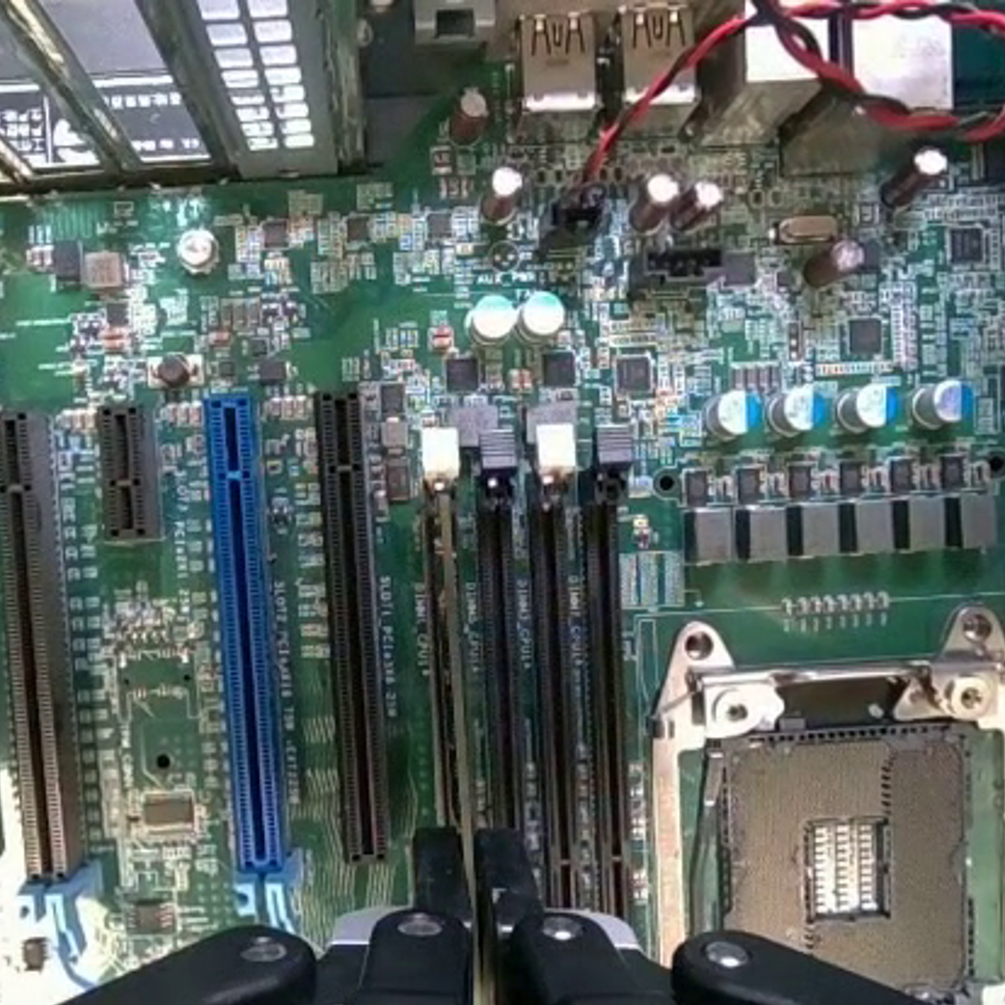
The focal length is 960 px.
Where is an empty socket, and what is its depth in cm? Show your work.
Location: (845, 850)
Opposite edges: (724, 859), (960, 859)
Apparent span = 960 - 724 = 236 px
Physical span ~ 4.9 cm
Distance = focal length * physical span / apparent span = 960 * 4.9 / 236 = 19.9 cm
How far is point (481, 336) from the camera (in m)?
0.181
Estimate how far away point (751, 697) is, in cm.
18.6
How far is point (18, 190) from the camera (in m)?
0.184
